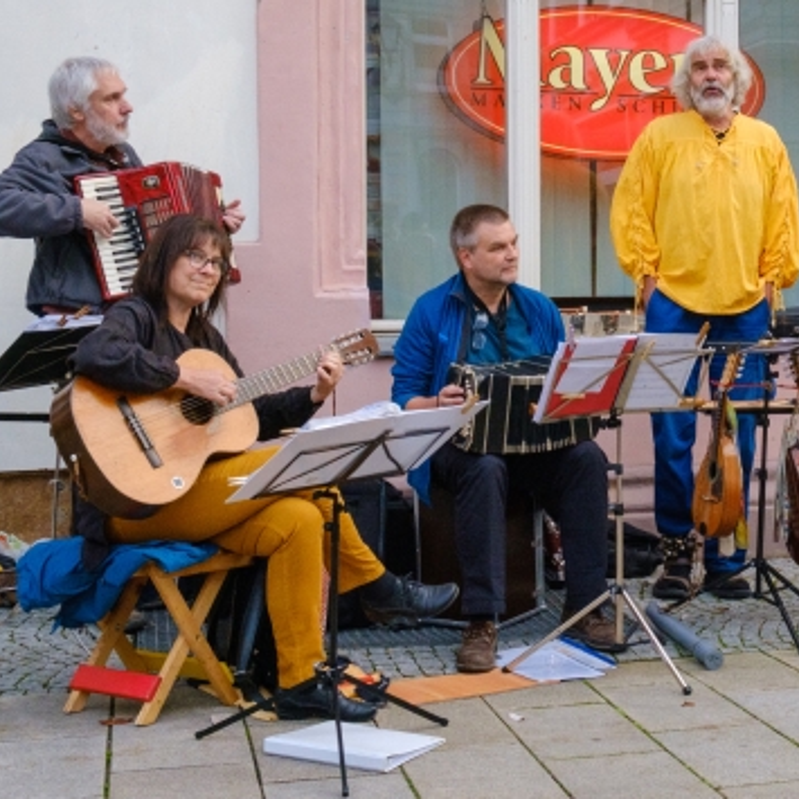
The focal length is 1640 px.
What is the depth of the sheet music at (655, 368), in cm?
528.9
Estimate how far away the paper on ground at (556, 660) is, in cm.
543.0
